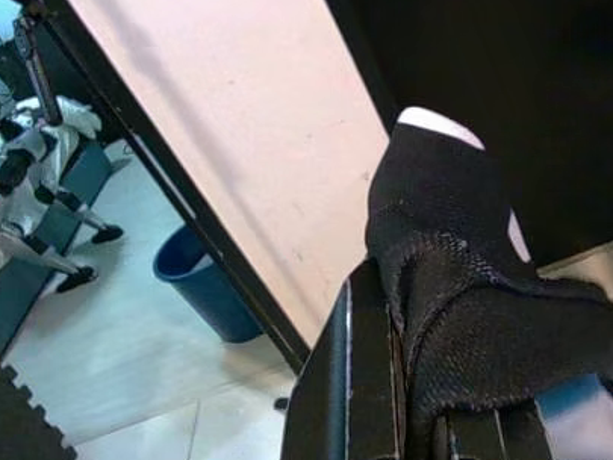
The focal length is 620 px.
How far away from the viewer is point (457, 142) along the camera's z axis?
4.83 inches

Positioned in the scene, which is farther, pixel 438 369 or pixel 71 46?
pixel 71 46

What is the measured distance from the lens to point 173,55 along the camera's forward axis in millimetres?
920

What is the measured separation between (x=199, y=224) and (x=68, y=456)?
506 mm

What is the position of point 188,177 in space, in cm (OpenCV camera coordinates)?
(-19.5, -8.8, 104.2)

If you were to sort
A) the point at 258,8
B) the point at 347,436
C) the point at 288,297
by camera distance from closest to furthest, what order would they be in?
the point at 347,436 < the point at 258,8 < the point at 288,297

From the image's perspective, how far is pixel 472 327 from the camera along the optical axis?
71 millimetres

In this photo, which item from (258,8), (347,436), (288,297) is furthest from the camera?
(288,297)

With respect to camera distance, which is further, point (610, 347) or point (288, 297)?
point (288, 297)

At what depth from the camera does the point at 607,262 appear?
111.1cm

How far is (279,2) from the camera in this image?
34.14 inches

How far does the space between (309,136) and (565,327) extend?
36.43 inches

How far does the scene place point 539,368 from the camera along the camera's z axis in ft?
0.226

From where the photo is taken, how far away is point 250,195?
105.2 centimetres

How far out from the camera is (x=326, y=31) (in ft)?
2.904

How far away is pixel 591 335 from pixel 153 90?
0.946 m

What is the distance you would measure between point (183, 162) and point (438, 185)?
3.139 feet

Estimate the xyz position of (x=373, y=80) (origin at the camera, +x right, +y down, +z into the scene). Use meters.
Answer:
(0.101, -0.226, 0.916)

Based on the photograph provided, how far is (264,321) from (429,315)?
1.134 m

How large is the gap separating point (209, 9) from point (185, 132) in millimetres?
203

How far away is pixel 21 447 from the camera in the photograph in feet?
3.892

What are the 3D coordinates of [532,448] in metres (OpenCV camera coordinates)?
(0.023, 0.023, 0.064)

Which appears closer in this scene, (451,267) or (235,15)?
(451,267)
